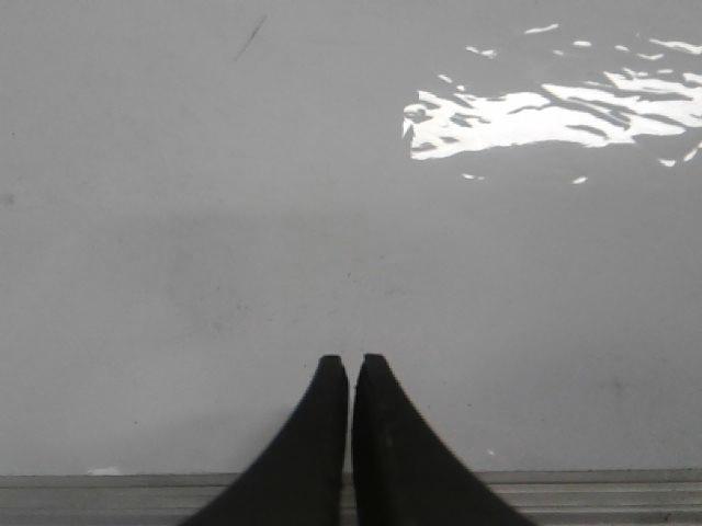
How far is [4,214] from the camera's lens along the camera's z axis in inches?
6.89

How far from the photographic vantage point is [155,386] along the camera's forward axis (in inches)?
6.26

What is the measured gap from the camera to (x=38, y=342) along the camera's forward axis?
165 millimetres

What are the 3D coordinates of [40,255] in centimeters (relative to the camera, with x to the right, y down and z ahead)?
(-9.8, 0.5, 17.1)

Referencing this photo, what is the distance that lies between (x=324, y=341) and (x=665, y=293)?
0.096 meters

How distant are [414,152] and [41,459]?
0.140 meters

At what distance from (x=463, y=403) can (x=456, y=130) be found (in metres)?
0.080

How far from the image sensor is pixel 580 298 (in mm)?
152

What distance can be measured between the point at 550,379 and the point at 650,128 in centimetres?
7.9

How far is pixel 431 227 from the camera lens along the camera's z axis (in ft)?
0.527

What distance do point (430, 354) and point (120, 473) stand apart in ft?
0.304

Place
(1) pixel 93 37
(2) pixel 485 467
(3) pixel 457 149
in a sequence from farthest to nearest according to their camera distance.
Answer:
1. (1) pixel 93 37
2. (3) pixel 457 149
3. (2) pixel 485 467

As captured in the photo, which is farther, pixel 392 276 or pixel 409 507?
pixel 392 276

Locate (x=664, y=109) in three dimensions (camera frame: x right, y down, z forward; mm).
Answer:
(92, -39, 160)

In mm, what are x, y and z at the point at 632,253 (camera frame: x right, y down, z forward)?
(79, 3, 153)

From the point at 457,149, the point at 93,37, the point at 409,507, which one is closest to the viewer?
the point at 409,507

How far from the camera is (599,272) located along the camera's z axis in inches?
6.02

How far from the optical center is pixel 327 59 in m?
0.174

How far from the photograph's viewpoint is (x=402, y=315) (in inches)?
6.17

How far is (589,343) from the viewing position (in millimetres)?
150

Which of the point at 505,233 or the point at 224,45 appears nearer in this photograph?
the point at 505,233

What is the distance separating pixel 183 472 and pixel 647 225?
0.147 m

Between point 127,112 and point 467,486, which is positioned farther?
point 127,112
